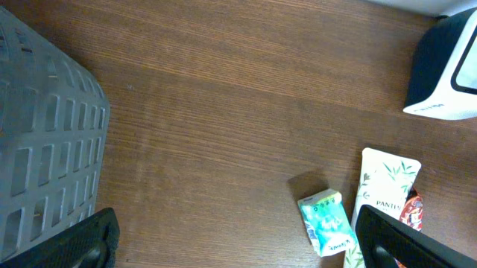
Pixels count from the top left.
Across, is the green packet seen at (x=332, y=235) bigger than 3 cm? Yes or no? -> Yes
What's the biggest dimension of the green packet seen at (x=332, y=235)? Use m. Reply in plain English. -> A ruler laid along the green packet seen at (x=332, y=235) would read about 0.075 m.
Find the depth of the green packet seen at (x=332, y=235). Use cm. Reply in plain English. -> The green packet seen at (x=332, y=235) is at a depth of 29.7 cm.
